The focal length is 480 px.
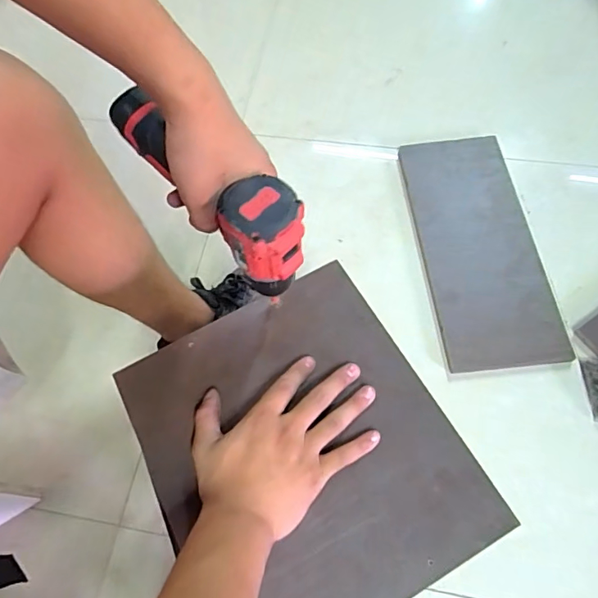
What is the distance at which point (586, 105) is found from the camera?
1.061 m

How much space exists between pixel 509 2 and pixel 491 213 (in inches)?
26.34

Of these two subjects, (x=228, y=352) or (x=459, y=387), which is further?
(x=459, y=387)

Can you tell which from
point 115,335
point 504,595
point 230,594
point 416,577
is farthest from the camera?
point 115,335

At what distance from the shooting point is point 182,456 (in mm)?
441

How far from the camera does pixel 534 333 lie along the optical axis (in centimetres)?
79.8

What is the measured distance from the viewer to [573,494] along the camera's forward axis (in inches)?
28.09

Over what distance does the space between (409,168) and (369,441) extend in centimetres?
69.6

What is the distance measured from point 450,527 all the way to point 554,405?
46.6 cm

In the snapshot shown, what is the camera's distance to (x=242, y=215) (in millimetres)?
348

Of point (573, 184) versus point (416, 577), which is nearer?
point (416, 577)

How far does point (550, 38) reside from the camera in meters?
1.161

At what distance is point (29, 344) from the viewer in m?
0.844

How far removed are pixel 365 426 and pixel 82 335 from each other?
2.076 ft

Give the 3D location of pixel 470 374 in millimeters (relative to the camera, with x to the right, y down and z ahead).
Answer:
(286, 126, 797)

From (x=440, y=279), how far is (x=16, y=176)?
660 millimetres

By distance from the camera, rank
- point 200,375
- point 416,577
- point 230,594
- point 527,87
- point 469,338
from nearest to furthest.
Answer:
1. point 230,594
2. point 416,577
3. point 200,375
4. point 469,338
5. point 527,87

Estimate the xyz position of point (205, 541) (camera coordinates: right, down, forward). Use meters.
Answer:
(-0.065, 0.167, 0.331)

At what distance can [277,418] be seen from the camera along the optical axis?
420 mm

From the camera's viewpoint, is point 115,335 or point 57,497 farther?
point 115,335

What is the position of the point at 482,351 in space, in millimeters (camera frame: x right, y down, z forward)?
(308, 87, 802)

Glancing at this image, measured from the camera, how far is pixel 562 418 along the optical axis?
76.2 centimetres

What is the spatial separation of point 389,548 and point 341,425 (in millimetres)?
106
